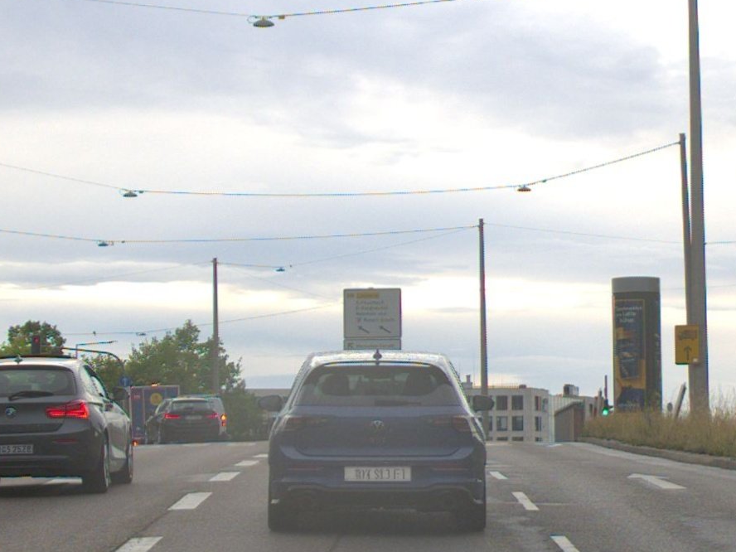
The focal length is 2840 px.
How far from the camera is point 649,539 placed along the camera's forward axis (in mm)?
21993

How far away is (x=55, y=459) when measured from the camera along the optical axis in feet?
92.2

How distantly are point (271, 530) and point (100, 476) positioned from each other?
20.0ft

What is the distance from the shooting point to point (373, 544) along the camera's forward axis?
21.6 metres

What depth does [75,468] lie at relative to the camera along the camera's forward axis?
92.2 feet

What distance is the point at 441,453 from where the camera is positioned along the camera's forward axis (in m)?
21.5

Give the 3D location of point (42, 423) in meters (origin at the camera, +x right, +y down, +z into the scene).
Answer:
(-3.21, 1.45, 28.11)

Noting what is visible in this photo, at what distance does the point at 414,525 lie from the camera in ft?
70.2

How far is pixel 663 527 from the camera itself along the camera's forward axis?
2327cm

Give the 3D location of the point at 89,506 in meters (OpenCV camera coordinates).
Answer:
(-2.62, 2.15, 26.79)

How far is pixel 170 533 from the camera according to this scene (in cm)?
2291

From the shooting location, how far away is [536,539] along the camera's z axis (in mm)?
21691

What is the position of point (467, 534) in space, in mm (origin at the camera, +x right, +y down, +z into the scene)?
(763, 1972, 21764)
